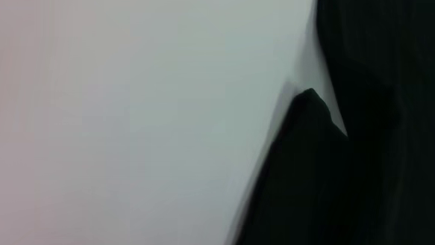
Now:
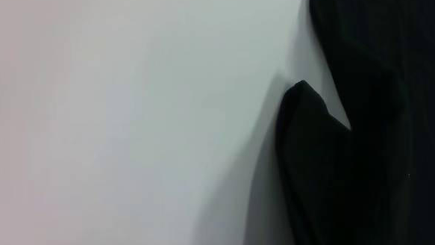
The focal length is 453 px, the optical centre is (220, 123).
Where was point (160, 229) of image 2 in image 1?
[178, 211]
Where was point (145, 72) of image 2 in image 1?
[171, 65]
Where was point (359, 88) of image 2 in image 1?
[359, 100]
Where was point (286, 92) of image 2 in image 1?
[295, 96]
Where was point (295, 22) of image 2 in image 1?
[304, 33]
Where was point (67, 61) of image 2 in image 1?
[104, 47]
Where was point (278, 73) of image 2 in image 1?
[288, 80]
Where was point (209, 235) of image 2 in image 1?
[220, 222]
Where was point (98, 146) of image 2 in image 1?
[128, 128]
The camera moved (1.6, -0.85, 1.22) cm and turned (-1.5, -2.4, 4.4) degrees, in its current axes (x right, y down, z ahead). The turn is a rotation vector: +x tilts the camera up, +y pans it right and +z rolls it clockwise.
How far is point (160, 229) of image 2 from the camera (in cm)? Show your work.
Same point in image 1: (178, 211)
Lens distortion: small
Without the rotation = (178, 211) rotated by (1.5, 2.4, -4.4) degrees = (204, 201)
Parallax in x = 204 - 160 = 44 px
Pixels from centre = 204 - 220 = -16 px
Depth = (focal length * move right - pixels from centre * move ahead) / parallax = (453 * 1.6 - (-16) * 1.22) / 44 = (724.8 - (-19.52)) / 44 = 744.32 / 44 = 16.9 cm
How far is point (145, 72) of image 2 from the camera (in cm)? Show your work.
Same point in image 1: (171, 65)
Lens distortion: small
Without the rotation = (171, 65) rotated by (1.5, 2.4, -4.4) degrees = (185, 56)
Parallax in x = 185 - 145 = 40 px
Pixels from centre = 185 - 220 = -35 px
Depth = (focal length * move right - pixels from centre * move ahead) / parallax = (453 * 1.6 - (-35) * 1.22) / 40 = (724.8 - (-42.7)) / 40 = 767.5 / 40 = 19.2 cm
